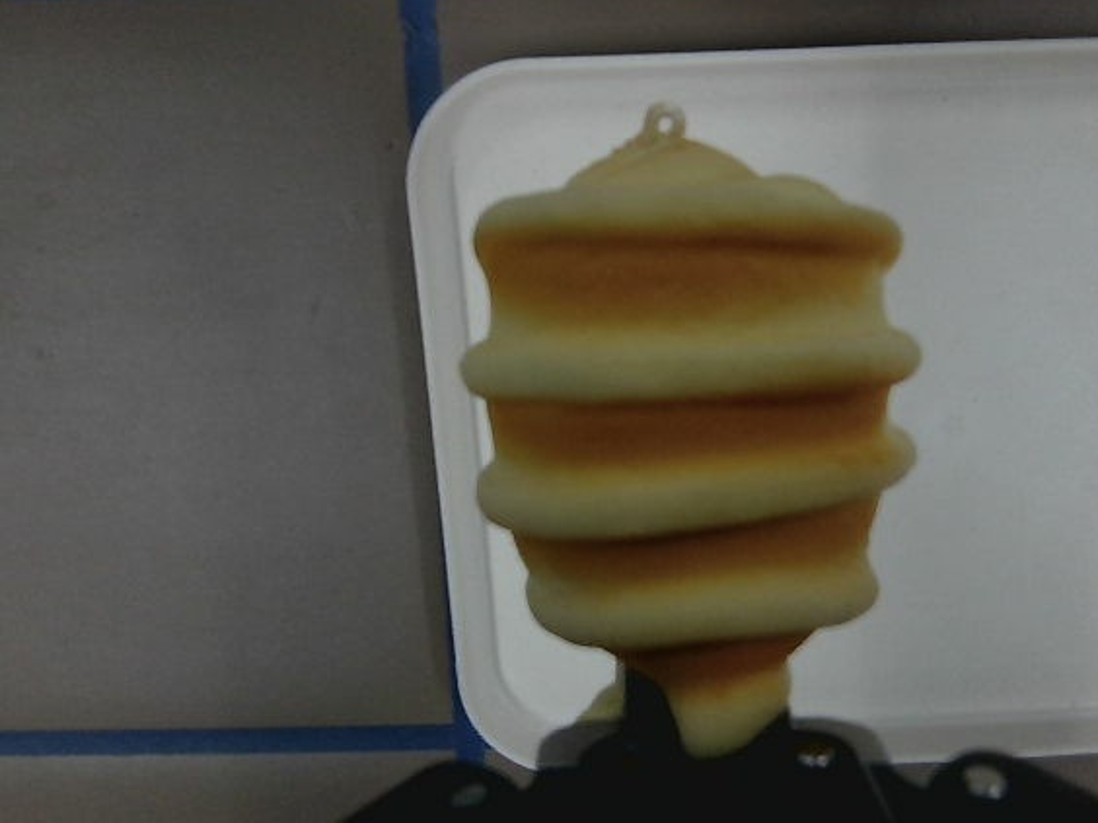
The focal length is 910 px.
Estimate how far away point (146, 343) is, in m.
0.27
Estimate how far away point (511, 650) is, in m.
0.29
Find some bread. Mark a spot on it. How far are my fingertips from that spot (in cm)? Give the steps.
Where the fingertips would meet: at (693, 681), depth ≈ 16.0 cm
Bread: at (690, 360), depth ≈ 11.2 cm
Ahead = object depth − fingertip depth = 11.2 − 16.0 = -4.8 cm
Right of the fingertips ≈ -0.4 cm
Down from the fingertips ≈ -5.7 cm
Total distance = √(ahead² + right² + down²) = √((-4.8)² + (-0.4)² + (-5.7)²) = 7.5 cm
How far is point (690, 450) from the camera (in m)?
0.12
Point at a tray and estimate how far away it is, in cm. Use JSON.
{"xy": [1058, 555], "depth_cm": 28.7}
